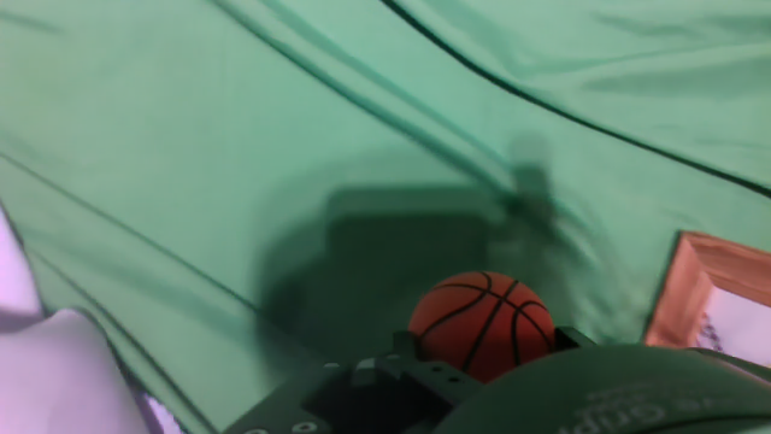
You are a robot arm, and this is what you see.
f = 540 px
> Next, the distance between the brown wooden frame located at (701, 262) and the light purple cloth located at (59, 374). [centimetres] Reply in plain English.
38.9 centimeters or so.
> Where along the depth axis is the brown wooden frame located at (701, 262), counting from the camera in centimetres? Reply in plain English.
Roughly 35.8 centimeters.
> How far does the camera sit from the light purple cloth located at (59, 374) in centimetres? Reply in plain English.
Somewhere near 29.0 centimeters.
